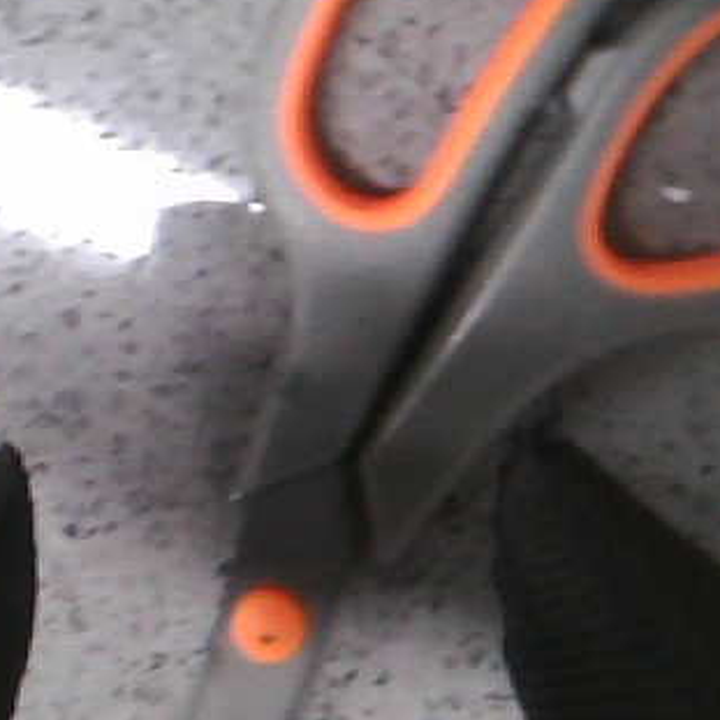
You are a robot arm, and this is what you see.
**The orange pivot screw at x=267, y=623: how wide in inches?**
0.4

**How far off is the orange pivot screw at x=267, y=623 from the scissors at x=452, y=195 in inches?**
2.4

